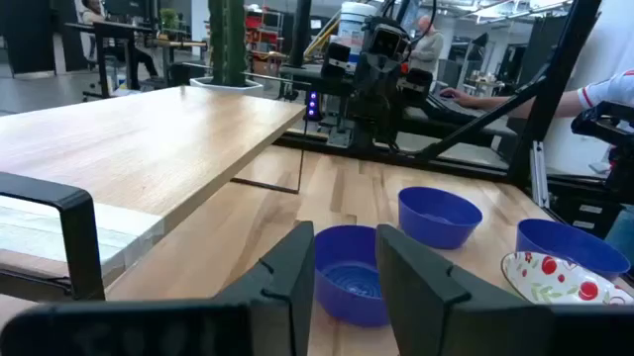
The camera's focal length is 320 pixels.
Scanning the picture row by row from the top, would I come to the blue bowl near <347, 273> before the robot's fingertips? No
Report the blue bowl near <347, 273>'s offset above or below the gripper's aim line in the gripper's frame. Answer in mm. 163 mm down
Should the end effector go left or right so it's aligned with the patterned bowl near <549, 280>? Right
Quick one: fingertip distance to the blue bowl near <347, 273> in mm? 262 mm
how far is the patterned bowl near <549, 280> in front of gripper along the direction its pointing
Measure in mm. 179 mm
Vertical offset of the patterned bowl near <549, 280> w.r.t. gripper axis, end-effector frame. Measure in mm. 153 mm down
